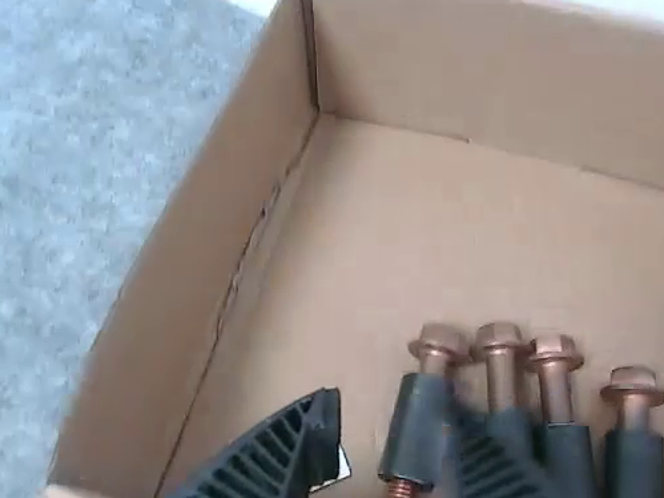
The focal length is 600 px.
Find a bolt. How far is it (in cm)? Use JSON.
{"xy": [556, 356], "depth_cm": 19.4}
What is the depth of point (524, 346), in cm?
19.9
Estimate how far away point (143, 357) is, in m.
0.17
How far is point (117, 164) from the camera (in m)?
0.23
